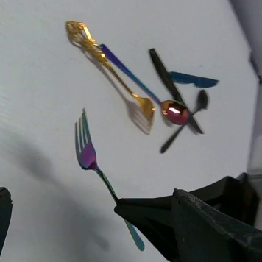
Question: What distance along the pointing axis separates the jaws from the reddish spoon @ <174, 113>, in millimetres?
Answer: Approximately 275 millimetres.

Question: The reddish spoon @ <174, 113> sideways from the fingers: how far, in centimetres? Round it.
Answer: Right 12 centimetres.

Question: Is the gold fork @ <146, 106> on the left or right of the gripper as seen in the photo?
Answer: Right.

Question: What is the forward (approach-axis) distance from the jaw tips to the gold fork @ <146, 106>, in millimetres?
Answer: Approximately 232 millimetres.

